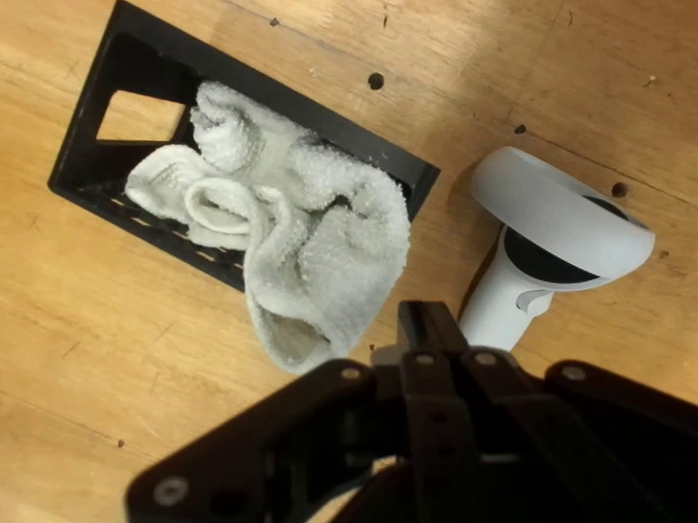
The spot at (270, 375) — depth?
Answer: Around 363 millimetres
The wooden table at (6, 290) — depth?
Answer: Around 358 millimetres
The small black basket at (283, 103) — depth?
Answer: Around 192 millimetres
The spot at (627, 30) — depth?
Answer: Around 308 millimetres
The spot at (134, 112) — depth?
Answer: Around 329 millimetres
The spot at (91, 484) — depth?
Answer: Around 386 millimetres
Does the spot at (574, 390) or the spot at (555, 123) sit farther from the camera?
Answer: The spot at (555, 123)
